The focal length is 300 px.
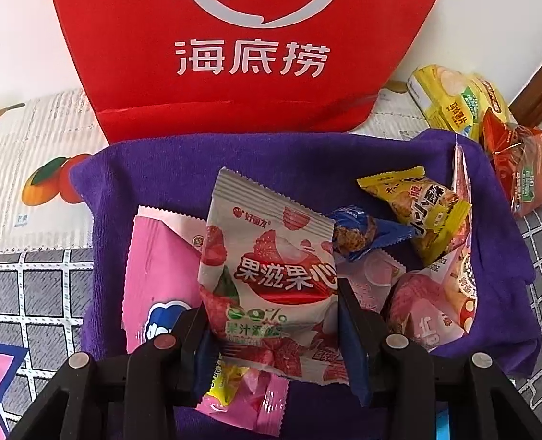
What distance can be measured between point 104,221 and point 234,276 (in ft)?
0.37

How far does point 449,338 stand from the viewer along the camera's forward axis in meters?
0.14

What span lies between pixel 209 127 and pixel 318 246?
0.13m

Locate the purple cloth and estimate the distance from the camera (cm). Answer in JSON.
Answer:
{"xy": [168, 175], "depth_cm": 18.8}

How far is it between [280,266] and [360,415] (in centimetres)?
13.8

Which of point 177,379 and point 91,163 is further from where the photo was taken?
point 91,163

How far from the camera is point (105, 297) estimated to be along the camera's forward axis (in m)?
0.14

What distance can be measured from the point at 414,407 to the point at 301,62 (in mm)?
184

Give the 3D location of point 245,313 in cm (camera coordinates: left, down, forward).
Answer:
(0.8, 2.9, 8.8)

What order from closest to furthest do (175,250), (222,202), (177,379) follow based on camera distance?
(177,379)
(222,202)
(175,250)

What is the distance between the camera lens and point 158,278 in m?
0.12

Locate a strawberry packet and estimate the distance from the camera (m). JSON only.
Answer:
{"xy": [269, 276], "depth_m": 0.098}

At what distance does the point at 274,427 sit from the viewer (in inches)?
5.65

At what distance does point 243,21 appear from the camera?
13.4 cm

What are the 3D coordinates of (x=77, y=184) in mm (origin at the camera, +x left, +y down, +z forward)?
(136, -24, 173)

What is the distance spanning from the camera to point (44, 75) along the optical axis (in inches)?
8.46

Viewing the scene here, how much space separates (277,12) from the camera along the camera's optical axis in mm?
130

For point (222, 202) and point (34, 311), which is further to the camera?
point (34, 311)

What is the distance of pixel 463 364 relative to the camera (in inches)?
2.64
